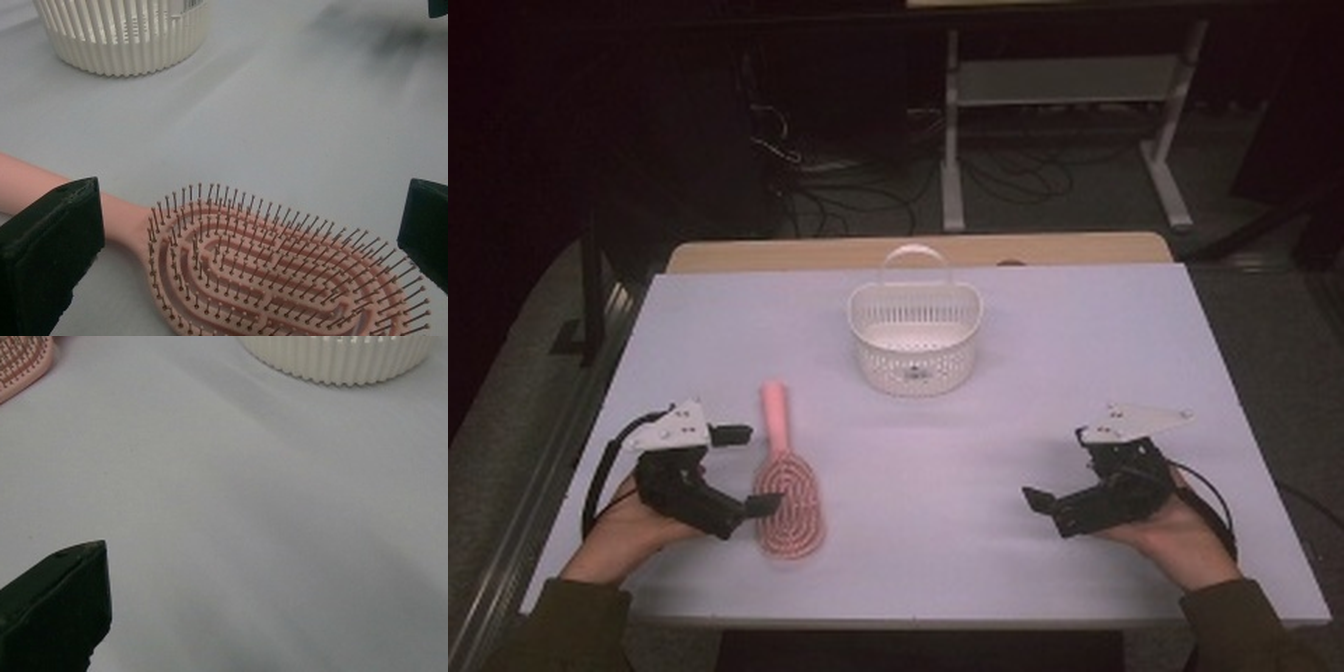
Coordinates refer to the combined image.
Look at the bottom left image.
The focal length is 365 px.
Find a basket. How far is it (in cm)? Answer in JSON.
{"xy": [340, 353], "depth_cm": 21.4}
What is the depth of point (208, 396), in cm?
23.9
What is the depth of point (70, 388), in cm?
25.3
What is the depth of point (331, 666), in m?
0.14
